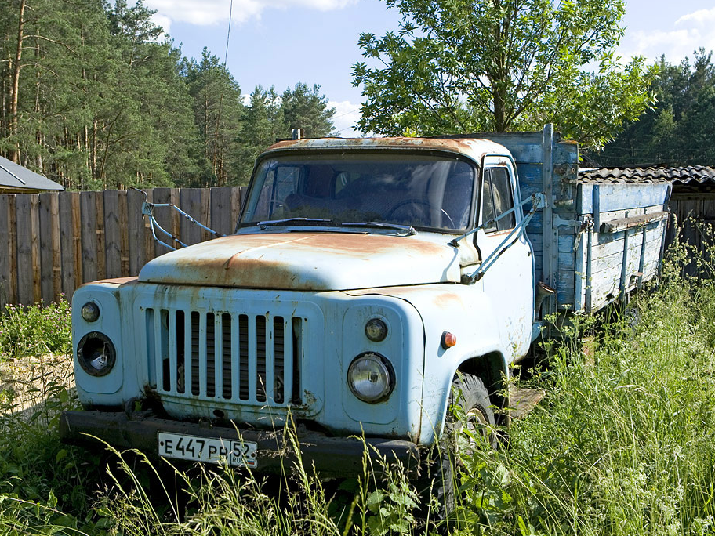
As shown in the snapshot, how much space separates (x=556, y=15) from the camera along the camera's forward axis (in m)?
12.6

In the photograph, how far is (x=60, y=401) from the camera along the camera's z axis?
5006 millimetres

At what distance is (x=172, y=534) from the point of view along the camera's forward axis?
12.2ft

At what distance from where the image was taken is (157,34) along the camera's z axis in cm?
4980

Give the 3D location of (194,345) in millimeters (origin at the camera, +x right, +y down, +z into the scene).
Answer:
(-848, 400, 3770)

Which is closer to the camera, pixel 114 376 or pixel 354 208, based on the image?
pixel 114 376

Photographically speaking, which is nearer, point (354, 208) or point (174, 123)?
point (354, 208)

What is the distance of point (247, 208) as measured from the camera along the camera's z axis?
5221mm

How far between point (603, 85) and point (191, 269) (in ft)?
35.8

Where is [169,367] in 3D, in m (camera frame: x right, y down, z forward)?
(-0.99, 0.53, 3.83)

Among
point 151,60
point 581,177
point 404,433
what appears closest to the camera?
point 404,433

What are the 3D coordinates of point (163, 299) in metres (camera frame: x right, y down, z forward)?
(-1.02, 0.17, 3.81)

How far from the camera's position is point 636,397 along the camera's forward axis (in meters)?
4.01

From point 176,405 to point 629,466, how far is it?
7.34 ft

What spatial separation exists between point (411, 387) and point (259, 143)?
170 ft

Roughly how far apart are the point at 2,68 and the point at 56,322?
2748 centimetres

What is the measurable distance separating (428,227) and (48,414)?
10.5 ft

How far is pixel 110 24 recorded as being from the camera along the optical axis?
4718cm

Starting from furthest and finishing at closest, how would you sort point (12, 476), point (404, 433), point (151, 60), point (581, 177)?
1. point (151, 60)
2. point (581, 177)
3. point (12, 476)
4. point (404, 433)

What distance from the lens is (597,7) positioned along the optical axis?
12598 mm

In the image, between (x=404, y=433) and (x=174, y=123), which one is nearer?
(x=404, y=433)

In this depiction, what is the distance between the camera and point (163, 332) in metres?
3.85

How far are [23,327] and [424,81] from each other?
25.5ft
